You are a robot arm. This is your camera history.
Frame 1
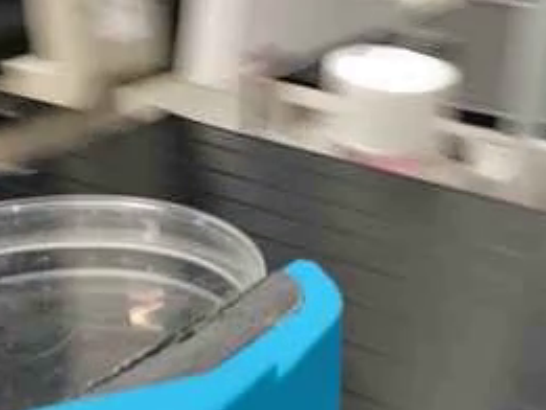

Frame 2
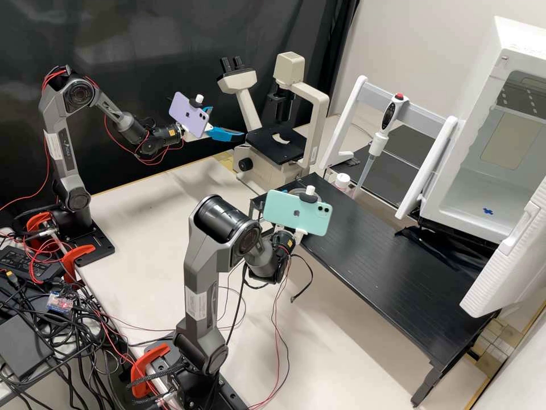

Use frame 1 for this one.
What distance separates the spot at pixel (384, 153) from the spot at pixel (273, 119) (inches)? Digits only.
6
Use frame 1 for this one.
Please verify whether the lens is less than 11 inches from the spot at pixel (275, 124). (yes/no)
no
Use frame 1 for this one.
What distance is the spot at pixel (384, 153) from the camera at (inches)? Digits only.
13
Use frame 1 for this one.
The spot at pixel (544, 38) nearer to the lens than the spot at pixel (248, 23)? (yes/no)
yes
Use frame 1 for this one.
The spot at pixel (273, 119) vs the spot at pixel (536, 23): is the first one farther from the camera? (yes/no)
yes
